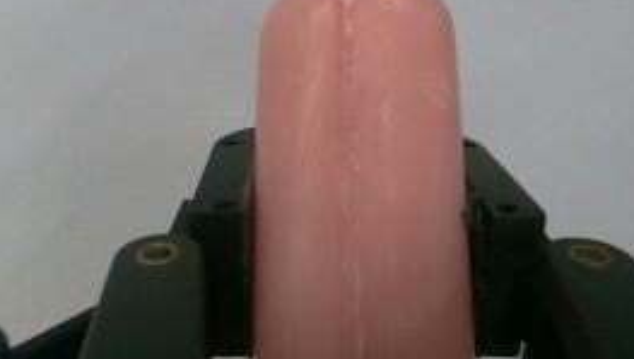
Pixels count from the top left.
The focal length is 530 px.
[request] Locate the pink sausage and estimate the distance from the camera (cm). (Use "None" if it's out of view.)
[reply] <355, 222>, 7.8 cm
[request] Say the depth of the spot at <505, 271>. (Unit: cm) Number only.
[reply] 8.0
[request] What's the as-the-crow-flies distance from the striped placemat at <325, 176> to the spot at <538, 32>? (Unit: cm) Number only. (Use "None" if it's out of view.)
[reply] None
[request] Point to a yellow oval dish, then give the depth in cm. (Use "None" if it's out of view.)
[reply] None
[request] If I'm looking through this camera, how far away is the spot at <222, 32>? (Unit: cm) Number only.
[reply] 16.8
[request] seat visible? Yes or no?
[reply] No
